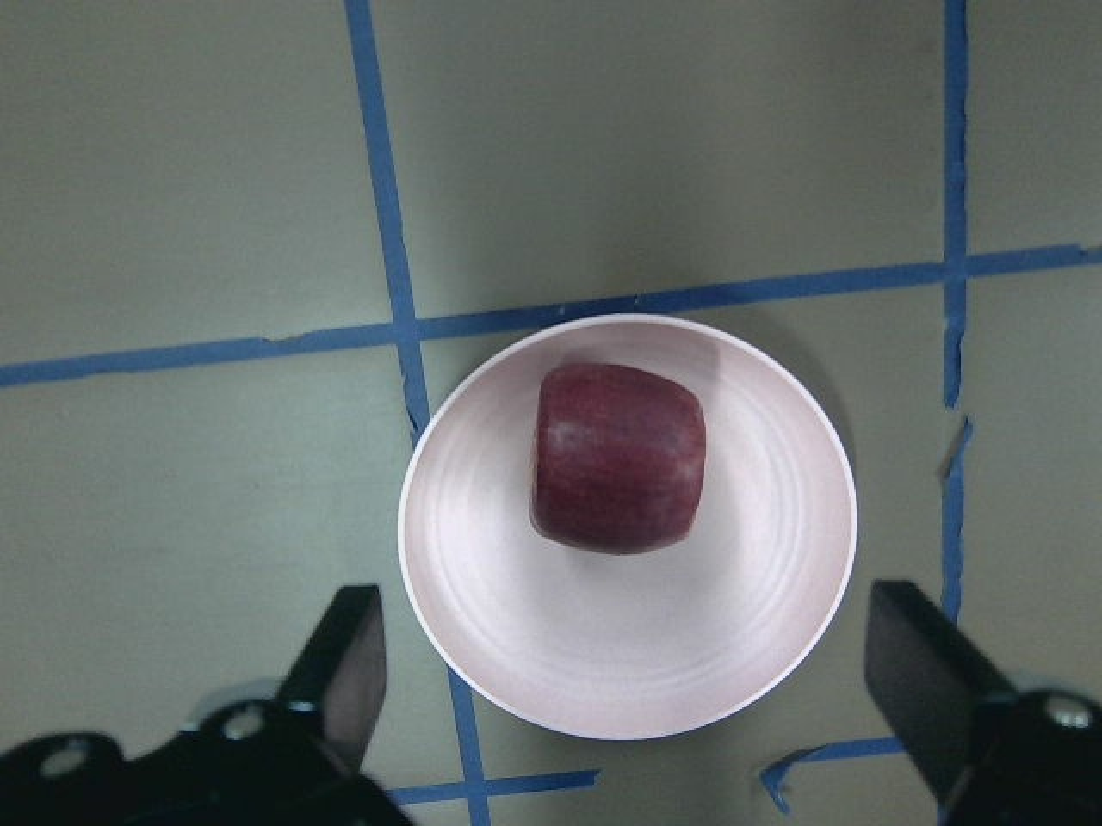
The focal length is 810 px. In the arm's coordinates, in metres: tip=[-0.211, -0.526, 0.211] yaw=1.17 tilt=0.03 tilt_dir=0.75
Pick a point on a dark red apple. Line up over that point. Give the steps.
Dark red apple: pixel (617, 482)
Going straight down, the gripper lands at: (595, 438)
Error right in the image ≈ 0.008 m
Error up in the image ≈ -0.016 m
Image right, in the arm's axes = (cos(yaw), sin(yaw)) = (cos(1.17), sin(1.17)) = (0.390, 0.921)
Image up, in the arm's axes = (-sin(yaw), cos(yaw)) = (-0.921, 0.390)
Move = error right × image right + error up × image up = 0.008 × (0.390, 0.921) + (-0.016) × (-0.921, 0.390) = (0.018, 0.001) m
New position = tip + move = (-0.211, -0.526) + (0.018, 0.001) = (-0.193, -0.525) m
Distance to move = √(0.018² + 0.001²) = 0.018 m
Lined up already (within 0.02 m)? 0.018 < 0.02, so yes
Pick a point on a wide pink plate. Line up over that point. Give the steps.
Wide pink plate: pixel (656, 644)
Going straight down, the gripper lands at: (595, 438)
Error right in the image ≈ 0.031 m
Error up in the image ≈ -0.120 m
Image right, in the arm's axes = (cos(yaw), sin(yaw)) = (cos(1.17), sin(1.17)) = (0.390, 0.921)
Image up, in the arm's axes = (-sin(yaw), cos(yaw)) = (-0.921, 0.390)
Move = error right × image right + error up × image up = 0.031 × (0.390, 0.921) + (-0.120) × (-0.921, 0.390) = (0.123, -0.018) m
New position = tip + move = (-0.211, -0.526) + (0.123, -0.018) = (-0.088, -0.544) m
Distance to move = √(0.123² + (-0.018)²) = 0.124 m
Lined up already (within 0.02 m)? 0.124 ≥ 0.02, so no
